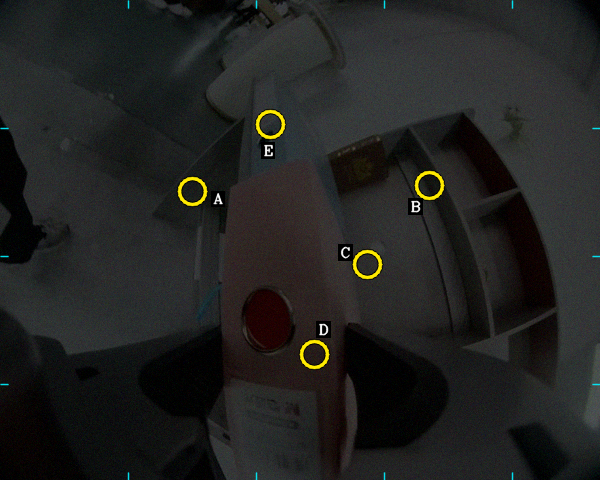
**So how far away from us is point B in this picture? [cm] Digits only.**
44.3

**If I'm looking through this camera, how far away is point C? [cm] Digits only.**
51.6

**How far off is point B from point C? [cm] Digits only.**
32.0

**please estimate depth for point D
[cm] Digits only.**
4.8

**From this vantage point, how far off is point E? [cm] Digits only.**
17.3

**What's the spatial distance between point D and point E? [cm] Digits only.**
21.6

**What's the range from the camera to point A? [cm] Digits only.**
51.0

